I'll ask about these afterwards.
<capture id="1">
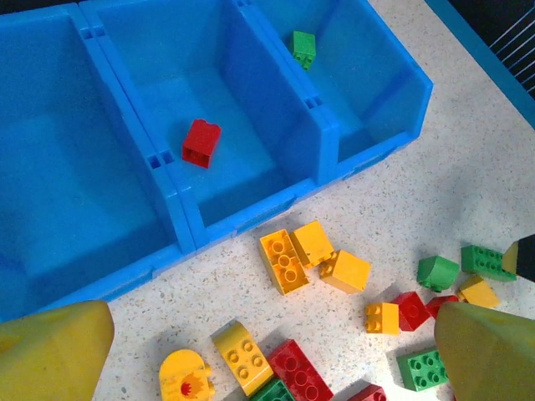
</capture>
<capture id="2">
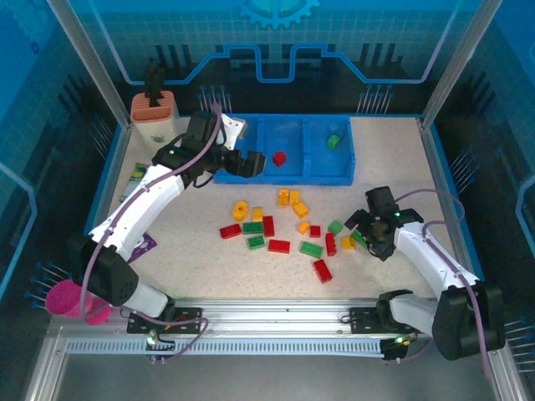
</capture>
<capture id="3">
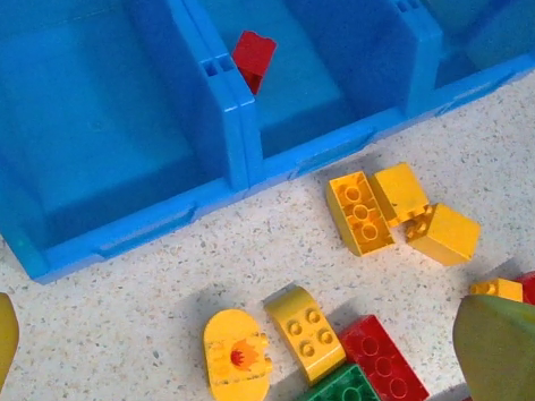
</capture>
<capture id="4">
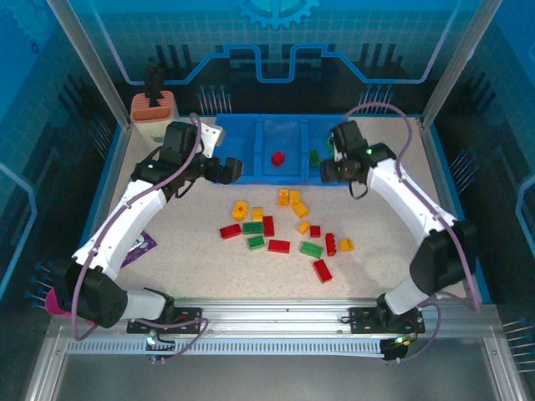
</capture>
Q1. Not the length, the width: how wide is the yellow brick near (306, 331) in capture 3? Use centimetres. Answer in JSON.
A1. {"answer_cm": 3.3}

